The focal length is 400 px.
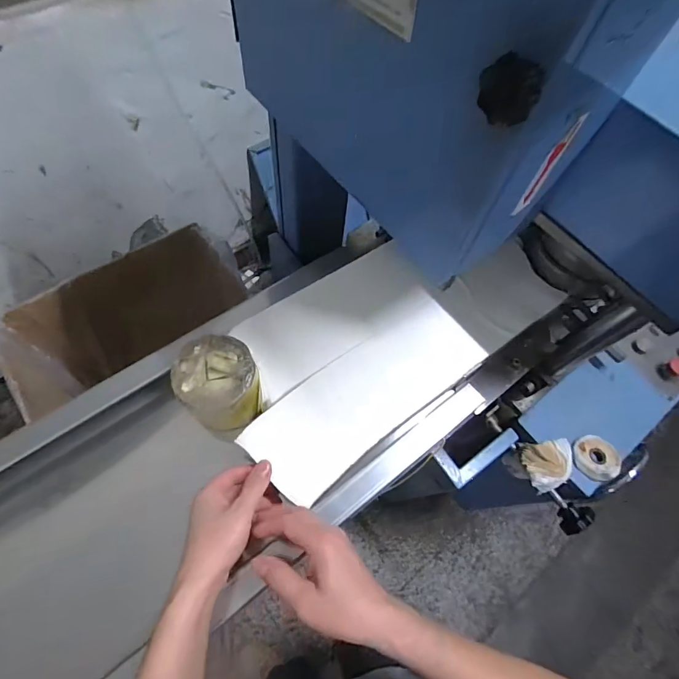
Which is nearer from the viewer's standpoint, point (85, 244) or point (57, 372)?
point (57, 372)

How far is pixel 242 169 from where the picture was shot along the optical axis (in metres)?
1.259

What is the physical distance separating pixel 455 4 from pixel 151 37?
2.837ft

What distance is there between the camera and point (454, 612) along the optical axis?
115.6 cm

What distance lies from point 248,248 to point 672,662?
177.8 centimetres

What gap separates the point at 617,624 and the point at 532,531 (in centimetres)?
30.8

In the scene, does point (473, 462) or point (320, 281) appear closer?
point (320, 281)

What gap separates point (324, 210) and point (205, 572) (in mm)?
524

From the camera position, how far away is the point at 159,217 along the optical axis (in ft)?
3.923

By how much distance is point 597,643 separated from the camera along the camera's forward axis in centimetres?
118.0

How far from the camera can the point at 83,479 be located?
6.312ft

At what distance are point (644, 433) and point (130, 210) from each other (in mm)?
1319

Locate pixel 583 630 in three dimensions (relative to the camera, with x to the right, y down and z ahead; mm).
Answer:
(738, 882, 1205)

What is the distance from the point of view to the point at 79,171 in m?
0.966

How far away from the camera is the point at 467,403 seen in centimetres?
52.6

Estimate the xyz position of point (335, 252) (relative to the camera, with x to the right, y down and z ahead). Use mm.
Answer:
(-6, -130, 592)

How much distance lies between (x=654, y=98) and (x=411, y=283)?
681 mm

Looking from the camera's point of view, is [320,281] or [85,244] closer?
[320,281]

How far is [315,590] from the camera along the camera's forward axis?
0.340m

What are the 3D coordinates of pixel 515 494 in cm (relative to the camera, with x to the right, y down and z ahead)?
(56.4, 49.7, 127.8)

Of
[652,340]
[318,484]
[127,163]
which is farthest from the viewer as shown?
[127,163]

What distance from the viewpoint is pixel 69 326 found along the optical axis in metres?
0.807

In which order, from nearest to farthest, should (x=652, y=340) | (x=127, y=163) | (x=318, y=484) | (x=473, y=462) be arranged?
(x=318, y=484) < (x=473, y=462) < (x=652, y=340) < (x=127, y=163)
